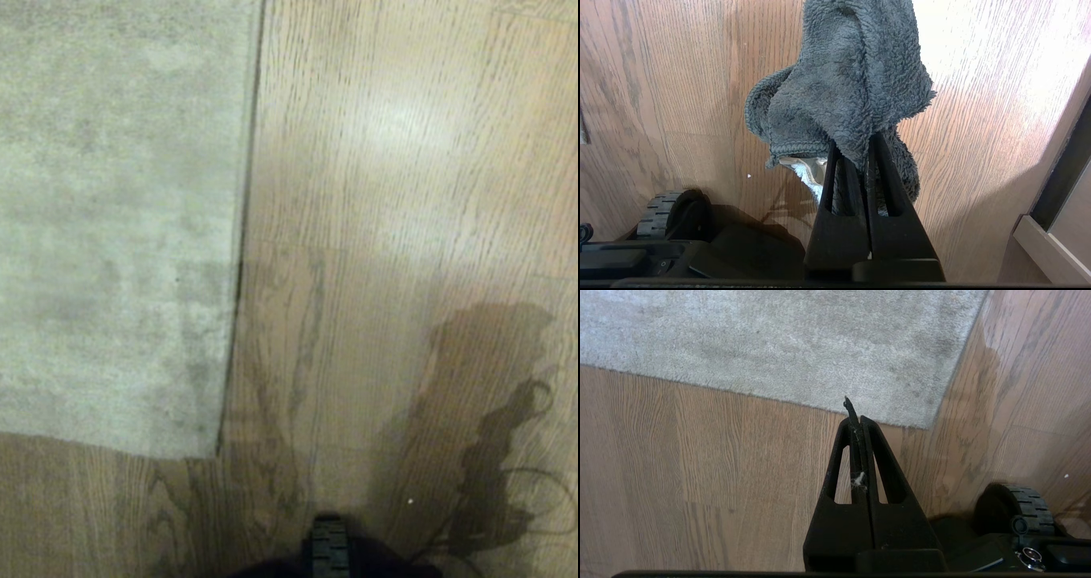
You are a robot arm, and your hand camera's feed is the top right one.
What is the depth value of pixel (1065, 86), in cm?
approx. 45.1 cm

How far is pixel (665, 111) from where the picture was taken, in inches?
approx. 18.8 in

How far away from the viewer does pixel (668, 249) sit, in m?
approx. 0.368 m

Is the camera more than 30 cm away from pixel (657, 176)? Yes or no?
yes

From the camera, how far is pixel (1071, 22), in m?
approx. 0.410 m

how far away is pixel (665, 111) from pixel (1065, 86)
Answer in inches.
approx. 28.8 in

